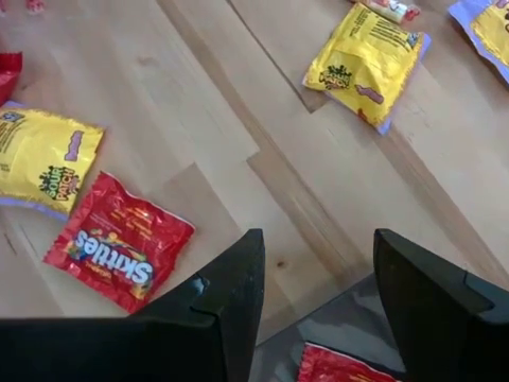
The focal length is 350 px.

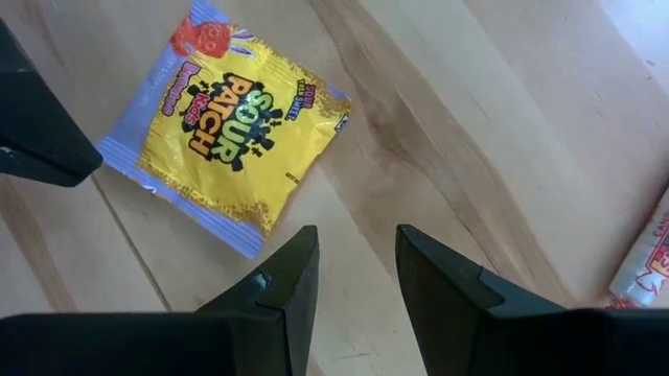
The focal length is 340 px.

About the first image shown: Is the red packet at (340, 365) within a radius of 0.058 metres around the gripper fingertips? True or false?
false
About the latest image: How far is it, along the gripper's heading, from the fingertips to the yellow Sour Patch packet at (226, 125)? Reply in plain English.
Approximately 0.039 metres.
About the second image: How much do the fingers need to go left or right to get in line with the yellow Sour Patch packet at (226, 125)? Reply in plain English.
It comes to 0.053 metres left.
